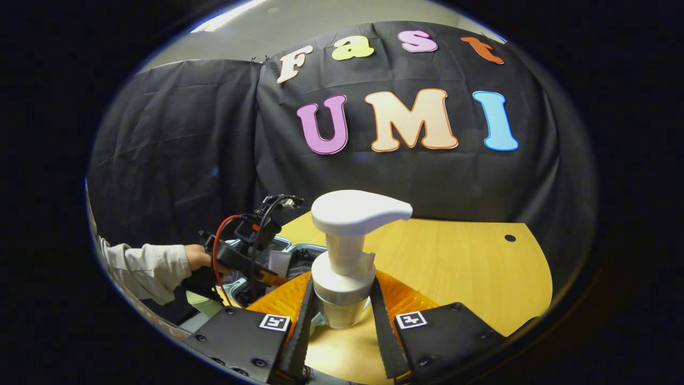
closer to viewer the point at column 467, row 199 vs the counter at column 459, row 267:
counter at column 459, row 267
